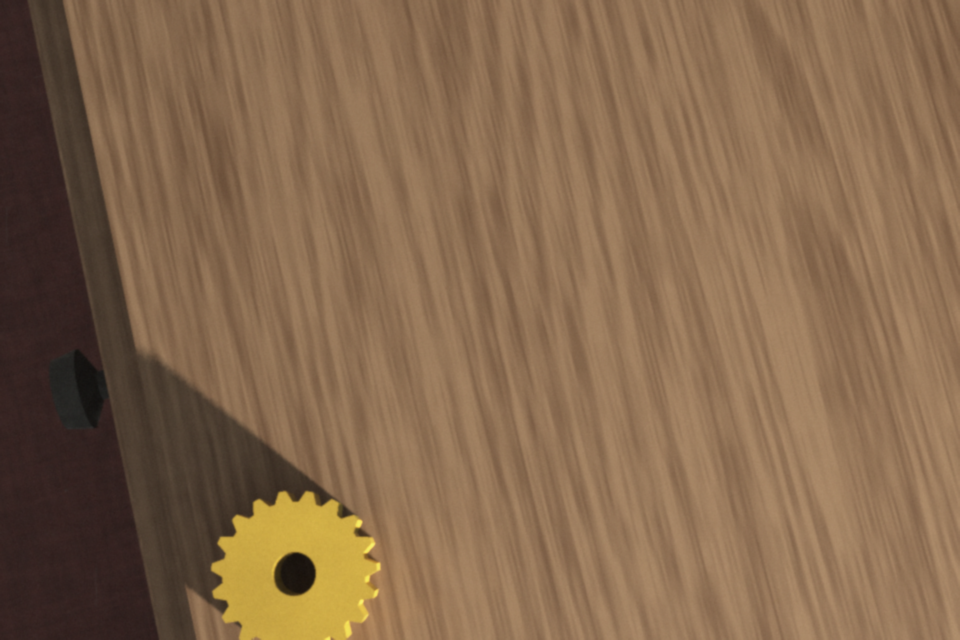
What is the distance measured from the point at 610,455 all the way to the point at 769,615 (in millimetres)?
65

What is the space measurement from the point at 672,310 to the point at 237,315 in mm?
129

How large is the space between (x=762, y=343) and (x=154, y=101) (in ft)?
0.64

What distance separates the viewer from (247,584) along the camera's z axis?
1.364ft

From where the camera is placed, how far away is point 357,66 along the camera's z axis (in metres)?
0.46

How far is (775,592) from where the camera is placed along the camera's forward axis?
1.442ft

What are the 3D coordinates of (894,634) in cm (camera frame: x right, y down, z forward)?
(12.0, 9.1, 43.9)

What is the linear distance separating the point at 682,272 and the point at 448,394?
79mm

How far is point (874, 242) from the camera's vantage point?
0.46 m

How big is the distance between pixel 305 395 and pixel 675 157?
0.433ft

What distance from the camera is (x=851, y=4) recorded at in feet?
1.53

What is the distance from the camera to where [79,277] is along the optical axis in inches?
28.77

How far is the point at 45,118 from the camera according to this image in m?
0.74

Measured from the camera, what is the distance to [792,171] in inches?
18.04

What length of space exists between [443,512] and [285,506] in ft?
0.16

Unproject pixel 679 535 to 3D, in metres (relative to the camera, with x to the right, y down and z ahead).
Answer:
(0.058, 0.063, 0.441)

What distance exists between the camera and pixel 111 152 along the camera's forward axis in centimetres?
45.4

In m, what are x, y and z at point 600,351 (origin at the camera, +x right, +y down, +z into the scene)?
(0.036, 0.009, 0.449)
